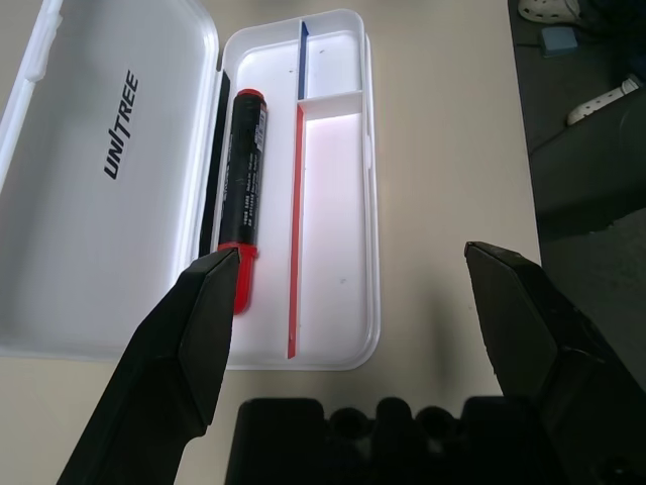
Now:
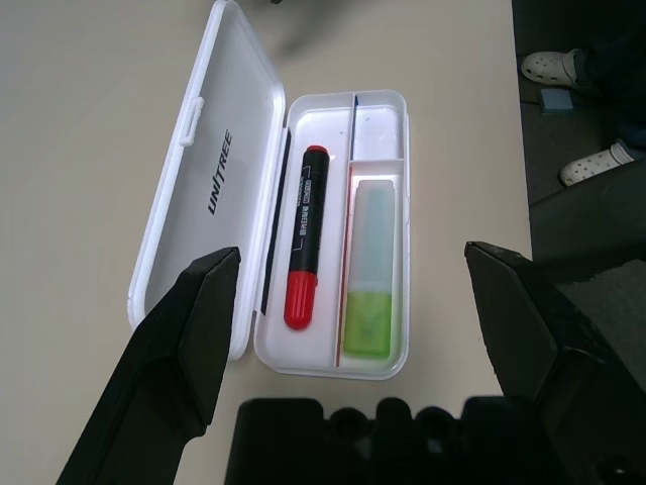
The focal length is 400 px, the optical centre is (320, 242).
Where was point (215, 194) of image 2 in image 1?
[116, 153]
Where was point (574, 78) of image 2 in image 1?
[578, 12]
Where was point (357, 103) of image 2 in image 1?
[307, 31]
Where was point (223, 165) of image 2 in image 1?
[126, 115]
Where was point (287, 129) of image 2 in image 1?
[222, 73]
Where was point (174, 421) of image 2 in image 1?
on the gripper
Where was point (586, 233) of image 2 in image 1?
[600, 173]
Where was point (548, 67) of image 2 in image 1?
[548, 3]
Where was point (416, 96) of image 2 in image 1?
[379, 17]
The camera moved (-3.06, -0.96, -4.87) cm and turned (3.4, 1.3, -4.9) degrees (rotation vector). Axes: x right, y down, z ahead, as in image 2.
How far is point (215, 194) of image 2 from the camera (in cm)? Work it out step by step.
Match in image 1: (116, 153)
Lens distortion: small
Without the rotation = (116, 153) rotated by (-3.4, -1.3, 4.9) degrees = (114, 159)
Parallax in x = 114 - 215 = -101 px
Pixels from centre = 114 - 320 = -206 px
Depth = (focal length * move right - pixels from centre * move ahead) / parallax = (400 * (-3.06) - (-206) * (-4.87)) / (-101) = (-1224 - 1003.22) / (-101) = -2227.22 / (-101) = 22.1 cm
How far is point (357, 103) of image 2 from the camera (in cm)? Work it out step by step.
Match in image 1: (307, 31)
Lens distortion: small
Without the rotation = (307, 31) rotated by (-3.4, -1.3, 4.9) degrees = (315, 60)
Parallax in y = 60 - 103 = -43 px
Pixels from centre = 60 - 242 = -182 px
Depth = (focal length * move down - pixels from centre * move ahead) / parallax = (400 * (-0.96) - (-182) * (-4.87)) / (-43) = (-384 - 886.34) / (-43) = -1270.34 / (-43) = 29.5 cm
